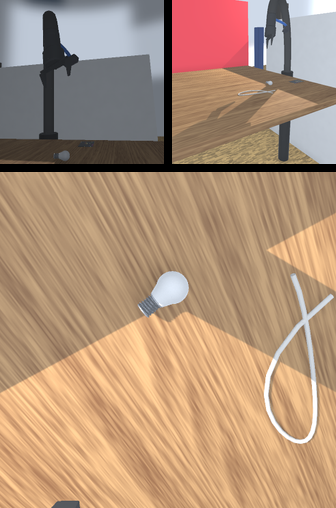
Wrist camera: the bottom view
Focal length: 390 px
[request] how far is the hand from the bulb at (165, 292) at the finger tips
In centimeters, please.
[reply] ~19.4 cm
